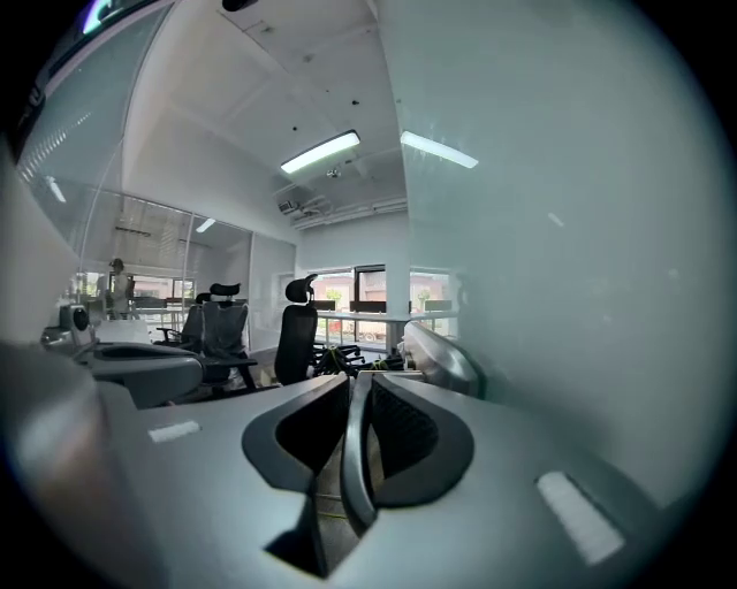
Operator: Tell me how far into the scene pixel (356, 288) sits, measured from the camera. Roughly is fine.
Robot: Looks like 13 ft.
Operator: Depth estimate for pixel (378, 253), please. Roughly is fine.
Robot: About 12 ft from the camera.
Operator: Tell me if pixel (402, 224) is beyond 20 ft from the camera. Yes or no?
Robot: No
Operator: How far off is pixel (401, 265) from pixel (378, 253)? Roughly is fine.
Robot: ~2 ft
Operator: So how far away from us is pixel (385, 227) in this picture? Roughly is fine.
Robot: The depth is 12 ft.
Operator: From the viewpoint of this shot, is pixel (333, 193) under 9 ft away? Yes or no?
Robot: No
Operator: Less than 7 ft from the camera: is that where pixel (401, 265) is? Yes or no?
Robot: No
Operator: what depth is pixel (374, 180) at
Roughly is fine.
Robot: I'd estimate 11 ft.
